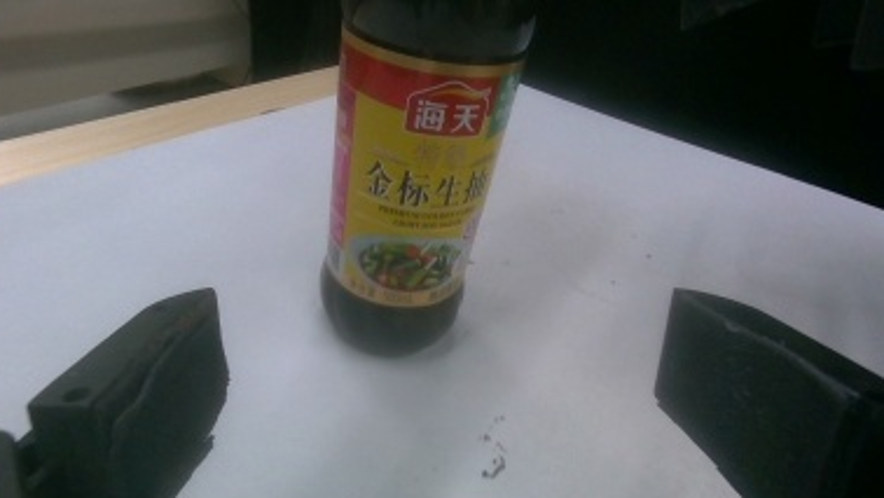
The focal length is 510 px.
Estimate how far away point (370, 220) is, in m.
0.18
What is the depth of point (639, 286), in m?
0.30
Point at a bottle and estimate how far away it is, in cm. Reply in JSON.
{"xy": [431, 52], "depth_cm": 14.4}
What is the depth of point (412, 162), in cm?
16.6
